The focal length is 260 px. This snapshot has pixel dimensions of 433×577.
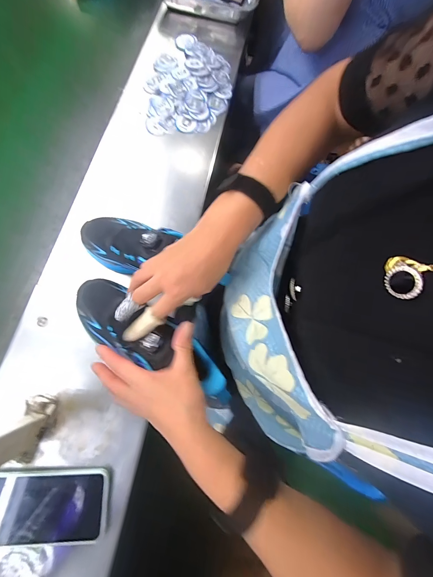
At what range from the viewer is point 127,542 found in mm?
806

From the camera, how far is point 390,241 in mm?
149

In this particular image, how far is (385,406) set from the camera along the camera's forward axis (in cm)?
15.2

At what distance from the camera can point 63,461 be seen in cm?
37.3

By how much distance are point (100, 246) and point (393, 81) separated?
0.382 m

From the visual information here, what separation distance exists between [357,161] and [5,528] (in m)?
0.551

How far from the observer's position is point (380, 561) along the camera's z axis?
247mm

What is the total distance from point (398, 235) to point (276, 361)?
13.0cm

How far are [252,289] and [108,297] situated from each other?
0.684 ft

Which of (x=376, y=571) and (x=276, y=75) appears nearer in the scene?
(x=376, y=571)

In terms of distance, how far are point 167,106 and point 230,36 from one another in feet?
1.016

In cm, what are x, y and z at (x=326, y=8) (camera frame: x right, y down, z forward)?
(19.8, -51.2, 41.9)

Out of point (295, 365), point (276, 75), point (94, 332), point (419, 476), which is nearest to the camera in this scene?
point (419, 476)

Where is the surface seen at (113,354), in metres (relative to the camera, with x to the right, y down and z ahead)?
(-0.125, 0.074, 0.305)

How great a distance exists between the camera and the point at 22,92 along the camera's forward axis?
49.1 centimetres

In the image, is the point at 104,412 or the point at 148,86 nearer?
the point at 104,412

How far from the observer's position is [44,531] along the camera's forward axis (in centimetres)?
38.9

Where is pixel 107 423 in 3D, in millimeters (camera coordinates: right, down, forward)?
(-162, 190, 387)

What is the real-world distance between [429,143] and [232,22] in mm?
711

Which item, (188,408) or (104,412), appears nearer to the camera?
(188,408)

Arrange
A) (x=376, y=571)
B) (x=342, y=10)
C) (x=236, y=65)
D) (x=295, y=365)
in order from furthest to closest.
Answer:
(x=236, y=65) > (x=342, y=10) > (x=376, y=571) > (x=295, y=365)

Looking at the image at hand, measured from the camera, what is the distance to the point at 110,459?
38.5 centimetres

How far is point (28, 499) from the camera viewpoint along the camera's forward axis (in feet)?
1.149
